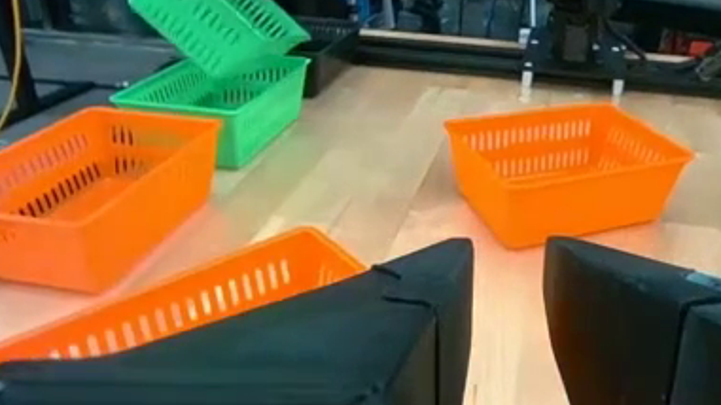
**i need the depth for pixel (86, 294)
Tell me briefly.**
Measured from the camera, pixel (86, 294) is 46.9 cm away.

**is pixel (491, 122) nearer to camera compared to pixel (282, 142)
Reply YES or NO.**
YES

**Say which is more distant from the camera: the green basket seen at (212, 6) or pixel (578, 385). Answer in a sentence.**
Of the green basket seen at (212, 6) and pixel (578, 385), the camera is farther from the green basket seen at (212, 6).

**Is pixel (362, 144) set back farther from the camera than pixel (228, 229)? Reply YES or NO.**
YES

**Looking at this photo, what's the depth of pixel (379, 158)? Tell me briefly.**
The depth of pixel (379, 158) is 64.4 cm.

**Any idea how far the green basket seen at (212, 6) is from pixel (282, 142)? Answer in a sentence.**
Pixel (282, 142) lies at a distance from the green basket seen at (212, 6) of about 16.6 cm.

